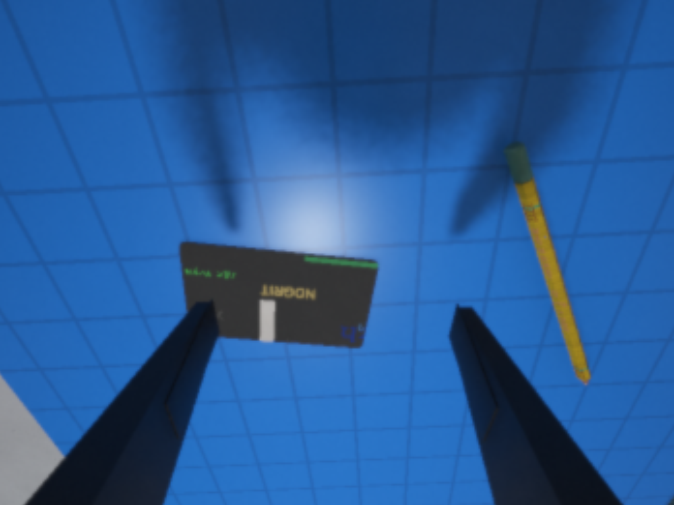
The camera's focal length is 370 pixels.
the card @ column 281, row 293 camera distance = 17.1cm
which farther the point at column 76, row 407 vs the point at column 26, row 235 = the point at column 76, row 407
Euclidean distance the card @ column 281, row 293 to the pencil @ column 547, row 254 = 11.6cm
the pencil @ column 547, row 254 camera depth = 15.1cm
